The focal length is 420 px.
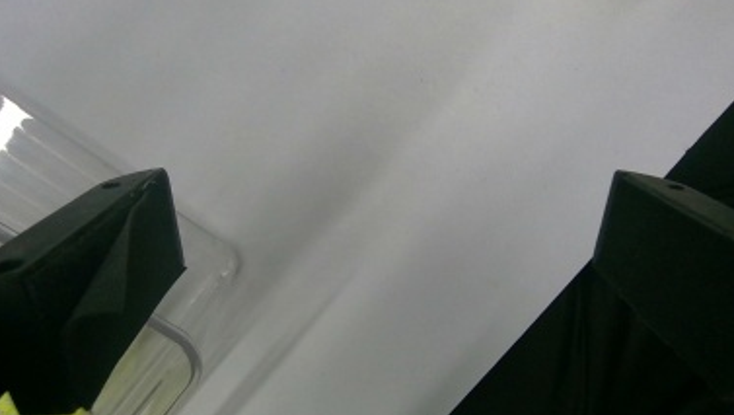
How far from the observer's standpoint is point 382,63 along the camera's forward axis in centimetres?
16.9

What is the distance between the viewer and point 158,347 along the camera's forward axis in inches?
7.04

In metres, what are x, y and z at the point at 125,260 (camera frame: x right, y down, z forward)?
(-0.041, 0.009, 0.071)

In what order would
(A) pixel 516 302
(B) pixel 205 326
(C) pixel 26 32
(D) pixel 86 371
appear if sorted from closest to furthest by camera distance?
(D) pixel 86 371
(C) pixel 26 32
(B) pixel 205 326
(A) pixel 516 302

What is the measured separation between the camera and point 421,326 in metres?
0.198

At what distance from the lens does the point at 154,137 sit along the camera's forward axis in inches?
6.33

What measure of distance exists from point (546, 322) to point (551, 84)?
117 millimetres

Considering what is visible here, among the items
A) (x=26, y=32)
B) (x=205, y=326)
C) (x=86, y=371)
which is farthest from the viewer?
(x=205, y=326)

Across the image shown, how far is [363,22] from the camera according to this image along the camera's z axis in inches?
6.46

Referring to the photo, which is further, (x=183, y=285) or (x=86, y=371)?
(x=183, y=285)

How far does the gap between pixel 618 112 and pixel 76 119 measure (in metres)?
0.223

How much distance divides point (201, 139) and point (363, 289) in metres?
0.092

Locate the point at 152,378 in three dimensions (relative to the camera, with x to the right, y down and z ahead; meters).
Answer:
(-0.093, 0.074, 0.182)

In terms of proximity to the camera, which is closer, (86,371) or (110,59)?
(86,371)

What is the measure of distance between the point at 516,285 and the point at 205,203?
0.145m

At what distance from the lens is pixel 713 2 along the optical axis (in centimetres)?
18.6

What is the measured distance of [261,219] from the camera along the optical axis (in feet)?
0.572

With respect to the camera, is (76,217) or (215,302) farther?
(215,302)

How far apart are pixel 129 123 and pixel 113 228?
0.107 meters

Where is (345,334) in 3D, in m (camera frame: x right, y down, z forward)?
(-0.010, 0.058, 0.192)

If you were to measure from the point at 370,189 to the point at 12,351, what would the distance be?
5.33 inches

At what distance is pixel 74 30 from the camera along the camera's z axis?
0.488 feet

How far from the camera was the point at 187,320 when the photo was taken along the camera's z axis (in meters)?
0.179
